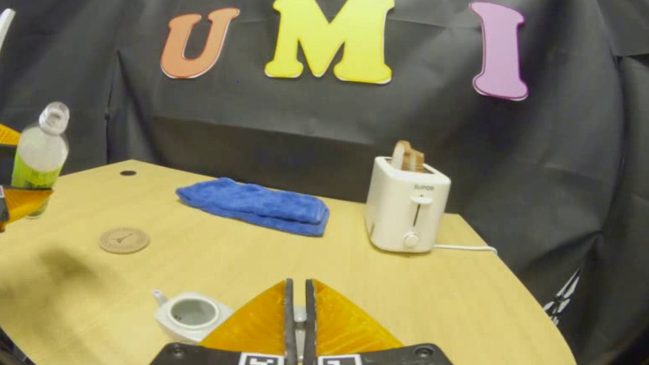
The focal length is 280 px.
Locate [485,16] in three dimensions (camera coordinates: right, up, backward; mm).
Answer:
(423, 458, -453)

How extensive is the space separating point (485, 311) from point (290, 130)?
0.64 metres

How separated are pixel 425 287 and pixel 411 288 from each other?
0.02 m

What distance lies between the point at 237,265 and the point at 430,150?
52.2 cm

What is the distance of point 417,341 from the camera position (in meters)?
0.25

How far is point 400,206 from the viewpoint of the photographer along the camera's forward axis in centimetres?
45.2

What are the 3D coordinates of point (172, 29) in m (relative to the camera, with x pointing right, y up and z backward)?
(-0.552, 0.631, -0.712)

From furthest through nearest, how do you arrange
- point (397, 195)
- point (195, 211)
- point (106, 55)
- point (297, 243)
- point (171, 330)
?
point (106, 55)
point (195, 211)
point (297, 243)
point (397, 195)
point (171, 330)

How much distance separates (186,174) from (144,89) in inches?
16.36

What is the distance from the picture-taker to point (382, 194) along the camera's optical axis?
485 millimetres

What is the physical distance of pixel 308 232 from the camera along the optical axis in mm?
521

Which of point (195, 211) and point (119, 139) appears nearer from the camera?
point (195, 211)

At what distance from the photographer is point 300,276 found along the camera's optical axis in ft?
1.25

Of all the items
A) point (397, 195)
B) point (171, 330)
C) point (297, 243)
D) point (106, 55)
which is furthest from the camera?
point (106, 55)

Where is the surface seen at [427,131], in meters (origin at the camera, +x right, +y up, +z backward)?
(0.255, 0.138, -0.613)

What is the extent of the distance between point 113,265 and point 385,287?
16.21 inches

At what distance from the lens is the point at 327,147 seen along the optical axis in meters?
0.69

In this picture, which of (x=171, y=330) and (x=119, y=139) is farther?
(x=119, y=139)

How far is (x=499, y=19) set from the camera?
0.44 metres

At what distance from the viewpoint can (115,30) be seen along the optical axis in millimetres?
663

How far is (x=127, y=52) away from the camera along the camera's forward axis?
2.368ft

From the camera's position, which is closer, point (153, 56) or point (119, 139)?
point (153, 56)
